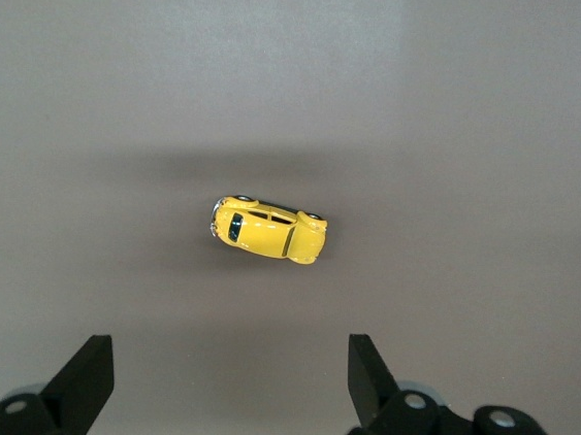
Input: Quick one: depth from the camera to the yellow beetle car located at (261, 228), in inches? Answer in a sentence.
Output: The depth of the yellow beetle car located at (261, 228) is 14.0 inches.
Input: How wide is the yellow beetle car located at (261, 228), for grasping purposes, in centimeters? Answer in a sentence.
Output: To fit around the yellow beetle car located at (261, 228), the fingers should spread 4.8 centimeters.
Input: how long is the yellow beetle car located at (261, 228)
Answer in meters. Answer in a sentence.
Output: The true length of the yellow beetle car located at (261, 228), not its pixel size, is 0.107 meters.
